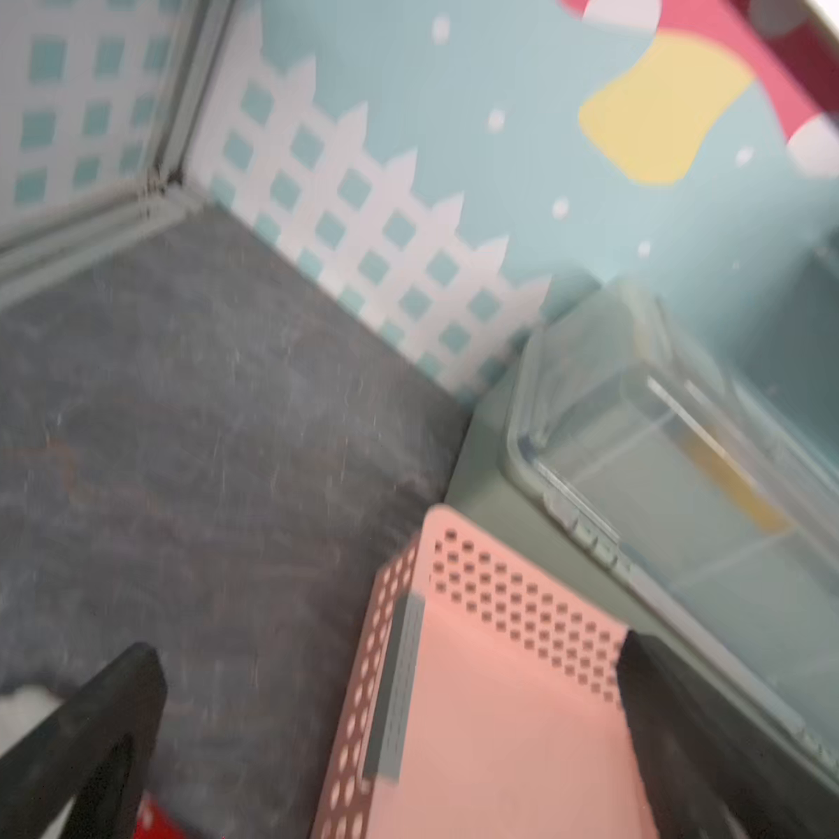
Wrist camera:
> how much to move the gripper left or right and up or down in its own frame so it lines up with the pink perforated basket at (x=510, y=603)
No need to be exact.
0.09 metres right; 0.18 metres down.
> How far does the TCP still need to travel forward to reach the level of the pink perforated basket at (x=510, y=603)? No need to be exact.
0.18 metres.
